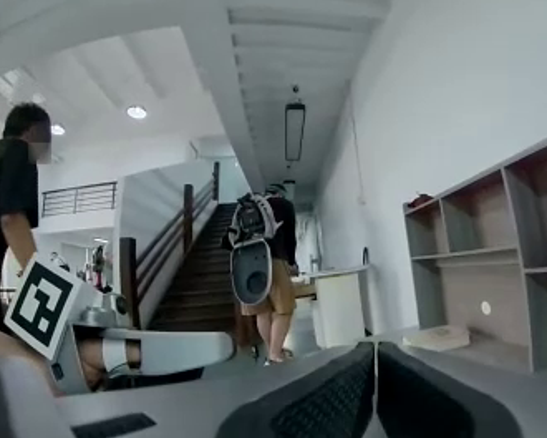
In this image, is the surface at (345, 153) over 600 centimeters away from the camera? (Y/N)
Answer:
N
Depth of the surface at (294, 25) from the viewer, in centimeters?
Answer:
175.7 centimeters
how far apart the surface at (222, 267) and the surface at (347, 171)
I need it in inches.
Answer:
108.7 inches
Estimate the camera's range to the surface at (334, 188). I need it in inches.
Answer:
133.3 inches
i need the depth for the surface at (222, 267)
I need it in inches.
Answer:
172.8 inches
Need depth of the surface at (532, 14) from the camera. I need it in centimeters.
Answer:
32.5 centimeters
